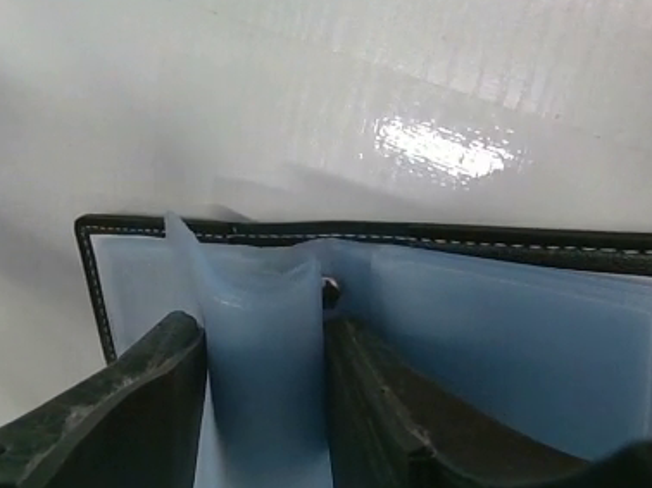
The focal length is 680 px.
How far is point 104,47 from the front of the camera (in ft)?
0.561

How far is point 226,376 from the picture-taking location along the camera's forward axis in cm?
12.8

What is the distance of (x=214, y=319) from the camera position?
0.408 ft

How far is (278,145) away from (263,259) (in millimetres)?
25

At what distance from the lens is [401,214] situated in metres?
0.138

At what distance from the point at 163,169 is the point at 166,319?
0.172 feet

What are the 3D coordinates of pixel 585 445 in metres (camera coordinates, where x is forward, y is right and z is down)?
(0.124, 0.046, 0.036)

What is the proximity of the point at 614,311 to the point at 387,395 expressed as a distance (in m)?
0.045

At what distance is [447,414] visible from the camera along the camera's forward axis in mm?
89

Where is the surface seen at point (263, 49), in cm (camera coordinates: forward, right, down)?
(14.5, -1.4, -4.2)

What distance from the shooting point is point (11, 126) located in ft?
0.663

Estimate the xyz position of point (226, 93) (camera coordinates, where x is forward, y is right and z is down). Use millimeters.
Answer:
(153, -23, -34)

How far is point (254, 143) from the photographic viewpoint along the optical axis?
6.01 inches

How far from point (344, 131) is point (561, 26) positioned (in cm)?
4.6

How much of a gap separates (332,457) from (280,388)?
26 mm

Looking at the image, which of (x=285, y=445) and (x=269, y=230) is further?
(x=269, y=230)

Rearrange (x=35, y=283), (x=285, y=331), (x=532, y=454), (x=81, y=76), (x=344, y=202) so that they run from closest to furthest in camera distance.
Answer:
(x=532, y=454) → (x=285, y=331) → (x=344, y=202) → (x=81, y=76) → (x=35, y=283)

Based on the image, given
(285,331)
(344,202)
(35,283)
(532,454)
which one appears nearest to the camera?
(532,454)

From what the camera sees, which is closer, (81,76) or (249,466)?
(249,466)

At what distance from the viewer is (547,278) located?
0.120 metres

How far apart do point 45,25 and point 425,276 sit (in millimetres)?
127

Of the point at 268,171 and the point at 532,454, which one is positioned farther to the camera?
the point at 268,171

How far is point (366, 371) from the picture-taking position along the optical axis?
105mm
